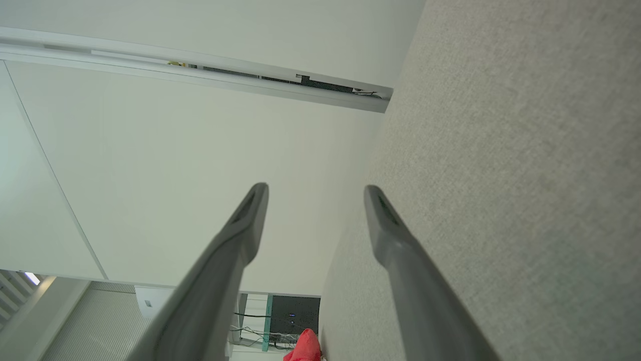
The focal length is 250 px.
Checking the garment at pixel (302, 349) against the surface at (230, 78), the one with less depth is the garment at pixel (302, 349).
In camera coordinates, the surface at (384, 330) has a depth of 10.4 in.
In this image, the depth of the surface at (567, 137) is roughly 4.4 in.
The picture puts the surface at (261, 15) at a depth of 21.6 in.
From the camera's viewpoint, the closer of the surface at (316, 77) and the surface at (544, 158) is the surface at (544, 158).
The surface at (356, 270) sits 14.9 in from the camera.
